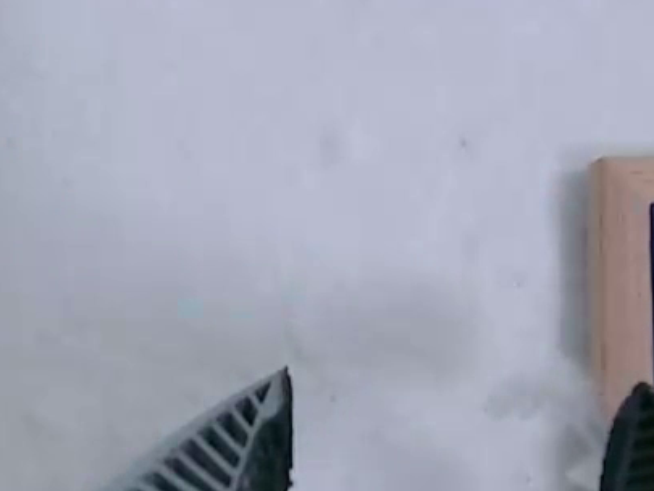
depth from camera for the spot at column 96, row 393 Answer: 16 cm
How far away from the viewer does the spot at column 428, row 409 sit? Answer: 16 cm
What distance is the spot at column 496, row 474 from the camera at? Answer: 15 cm
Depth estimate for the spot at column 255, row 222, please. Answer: 16 cm
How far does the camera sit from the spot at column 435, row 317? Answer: 16 cm
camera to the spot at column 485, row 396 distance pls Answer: 15 cm
